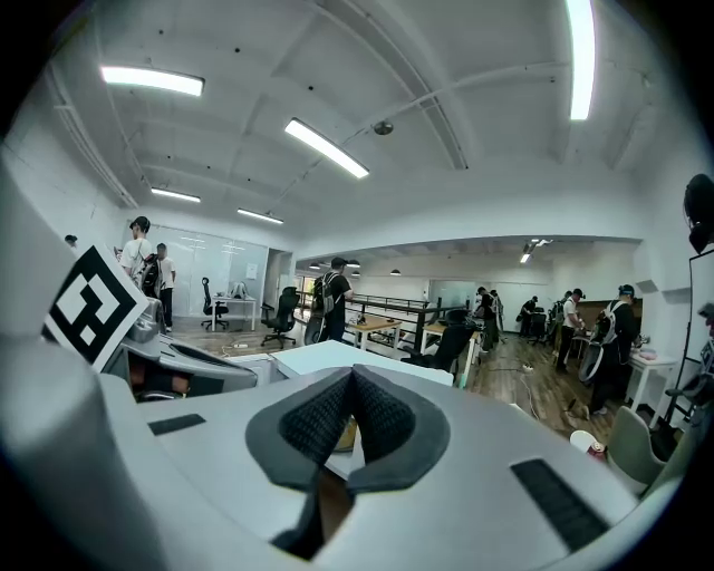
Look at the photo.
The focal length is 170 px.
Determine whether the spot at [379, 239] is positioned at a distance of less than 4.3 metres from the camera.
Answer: yep
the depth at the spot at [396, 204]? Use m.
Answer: 3.04 metres
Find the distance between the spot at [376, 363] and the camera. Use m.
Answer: 0.45 metres
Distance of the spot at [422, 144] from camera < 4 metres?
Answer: yep
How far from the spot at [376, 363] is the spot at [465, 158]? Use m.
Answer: 3.16 metres
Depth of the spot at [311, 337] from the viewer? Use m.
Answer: 2.05 metres
